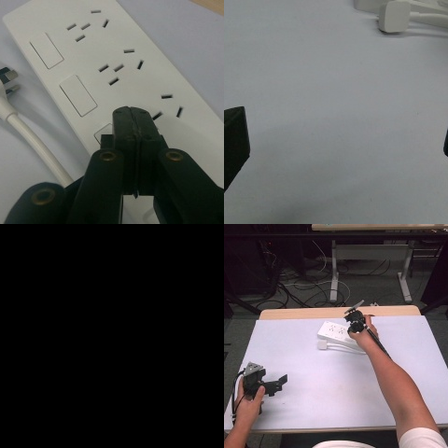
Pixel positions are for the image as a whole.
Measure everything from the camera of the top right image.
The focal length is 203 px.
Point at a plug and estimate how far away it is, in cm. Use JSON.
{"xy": [394, 16], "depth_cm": 25.5}
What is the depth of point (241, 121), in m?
0.081
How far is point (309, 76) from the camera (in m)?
0.198
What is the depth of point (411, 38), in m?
0.271
